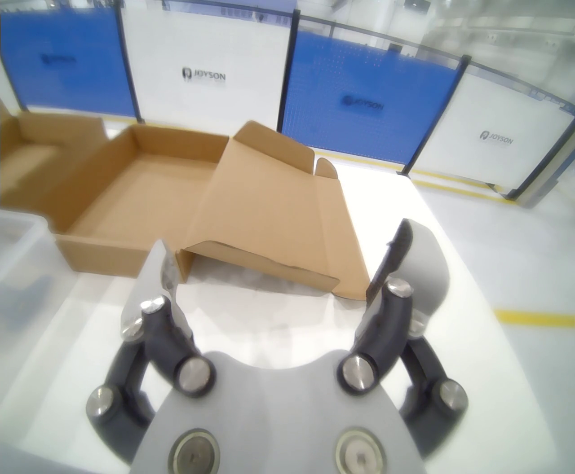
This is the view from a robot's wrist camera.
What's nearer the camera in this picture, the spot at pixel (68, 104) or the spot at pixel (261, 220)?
the spot at pixel (261, 220)
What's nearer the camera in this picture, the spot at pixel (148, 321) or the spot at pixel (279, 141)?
the spot at pixel (148, 321)
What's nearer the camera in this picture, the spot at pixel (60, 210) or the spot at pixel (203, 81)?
the spot at pixel (60, 210)
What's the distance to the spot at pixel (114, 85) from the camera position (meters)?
~2.040 m
